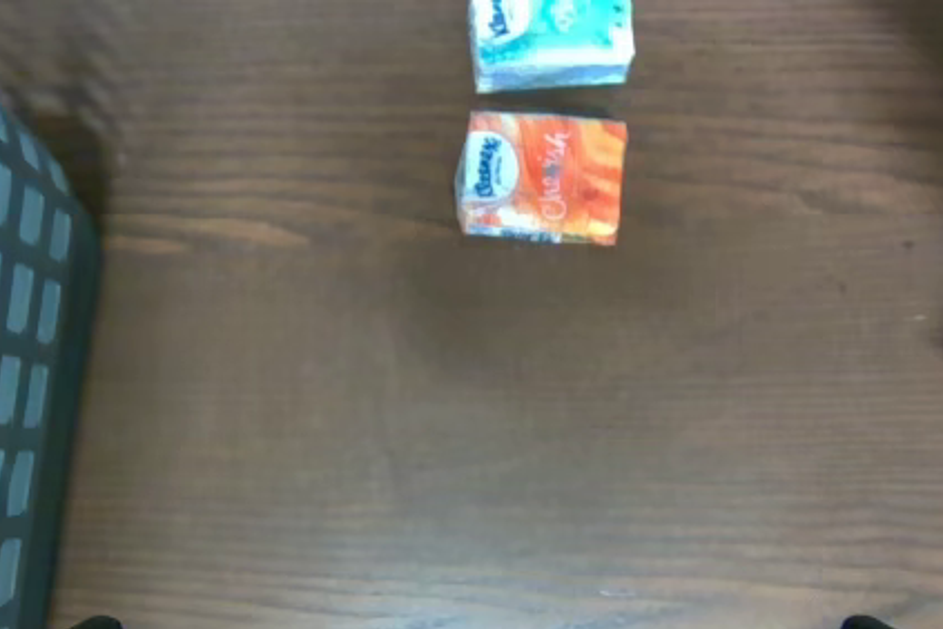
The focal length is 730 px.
[request] What's the length of the vector from the teal pack at pixel (x=547, y=43) to the orange pack at pixel (x=542, y=163)? [cm] A rough figure will do. Just the number.
[reply] 6
[request] Is the orange pack at pixel (x=542, y=163) small enough across to fit a 20 cm opening? Write 1 for yes and 0 for no.
[reply] 1
[request] For this image, determine the depth of the orange pack at pixel (x=542, y=163). [cm] A rough figure will do. Just the number.
[reply] 33
[request] At what distance from the camera does the teal pack at pixel (x=547, y=43) appear? [cm] A rough figure will do. Just the number.
[reply] 33
